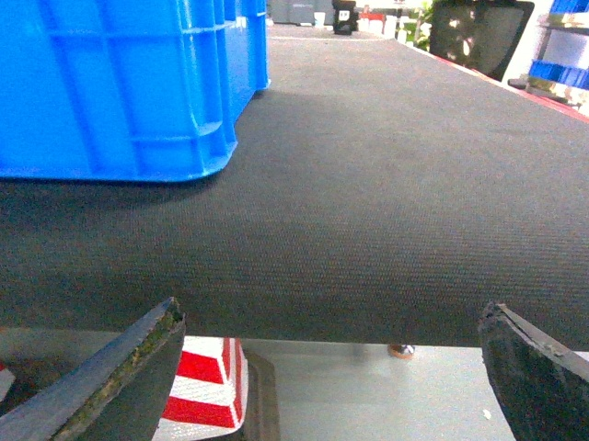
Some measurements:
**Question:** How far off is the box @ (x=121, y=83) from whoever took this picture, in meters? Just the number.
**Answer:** 0.187

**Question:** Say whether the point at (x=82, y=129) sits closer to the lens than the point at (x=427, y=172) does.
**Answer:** yes

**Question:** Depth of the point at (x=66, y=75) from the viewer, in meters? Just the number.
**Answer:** 0.182

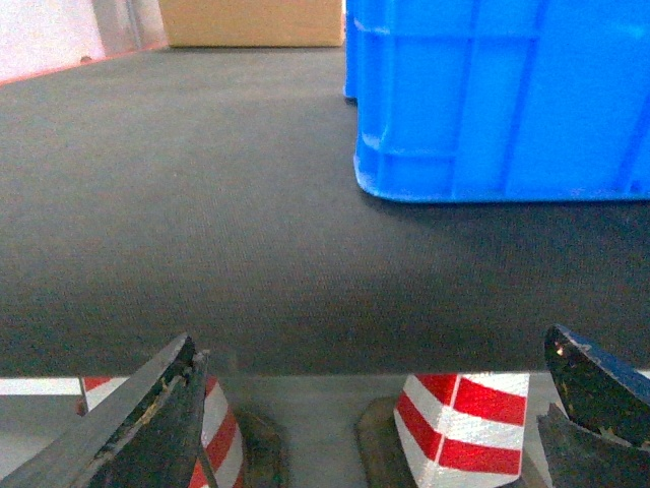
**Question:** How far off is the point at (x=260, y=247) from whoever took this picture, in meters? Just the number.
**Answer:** 0.224

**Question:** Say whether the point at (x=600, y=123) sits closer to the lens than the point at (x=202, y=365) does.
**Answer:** no

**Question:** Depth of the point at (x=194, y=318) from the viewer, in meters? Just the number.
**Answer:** 0.202

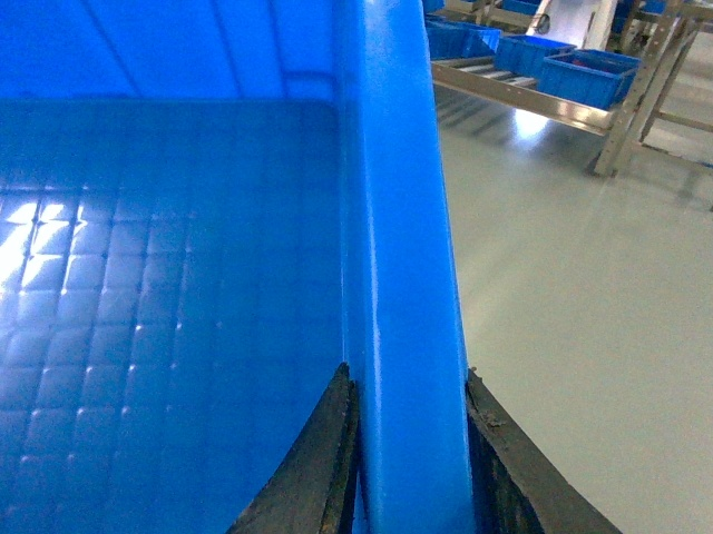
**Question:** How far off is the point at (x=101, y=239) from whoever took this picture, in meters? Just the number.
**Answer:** 0.245

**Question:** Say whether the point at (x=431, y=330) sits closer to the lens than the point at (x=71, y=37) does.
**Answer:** yes

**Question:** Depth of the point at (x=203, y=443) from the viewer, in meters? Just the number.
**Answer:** 0.208

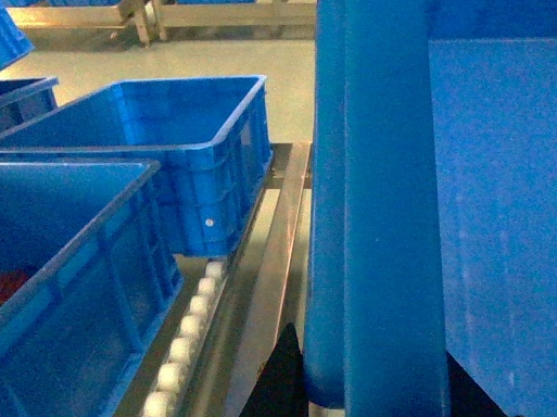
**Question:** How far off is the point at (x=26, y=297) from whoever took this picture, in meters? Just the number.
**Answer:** 0.297

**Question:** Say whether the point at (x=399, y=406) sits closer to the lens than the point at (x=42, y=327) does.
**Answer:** yes

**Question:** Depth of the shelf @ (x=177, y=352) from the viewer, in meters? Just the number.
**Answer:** 0.469

